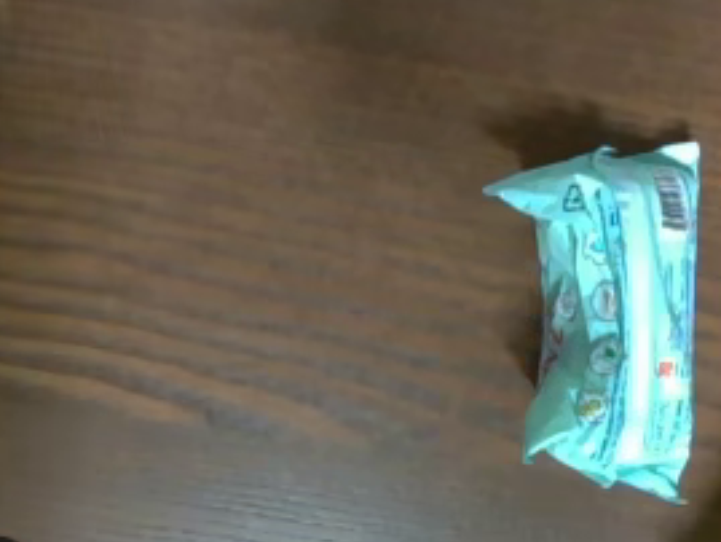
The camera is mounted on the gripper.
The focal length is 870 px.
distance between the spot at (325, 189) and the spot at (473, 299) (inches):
2.6
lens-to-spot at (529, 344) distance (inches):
12.4
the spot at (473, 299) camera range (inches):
12.5
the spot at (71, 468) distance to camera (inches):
12.5
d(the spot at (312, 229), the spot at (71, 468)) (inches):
4.7
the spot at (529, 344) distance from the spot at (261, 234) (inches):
4.1
